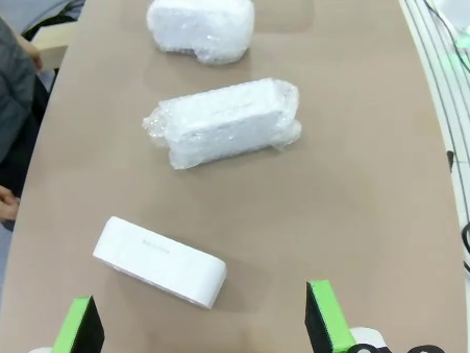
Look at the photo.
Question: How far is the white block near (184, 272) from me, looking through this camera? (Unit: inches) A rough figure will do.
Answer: 14

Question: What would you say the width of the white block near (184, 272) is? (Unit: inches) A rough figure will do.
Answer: 2

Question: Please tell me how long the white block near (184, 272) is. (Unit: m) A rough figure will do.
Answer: 0.14

